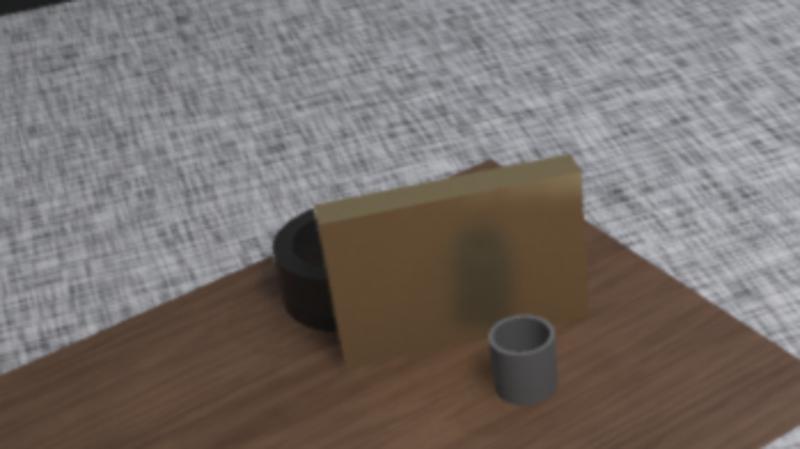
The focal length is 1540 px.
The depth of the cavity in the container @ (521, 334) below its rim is 36 mm.
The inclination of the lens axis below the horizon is 33 degrees.
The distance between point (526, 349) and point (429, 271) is 87 mm.
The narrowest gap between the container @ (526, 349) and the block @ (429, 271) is 39 mm.
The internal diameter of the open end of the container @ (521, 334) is 39 mm.
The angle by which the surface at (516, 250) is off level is 90 degrees.
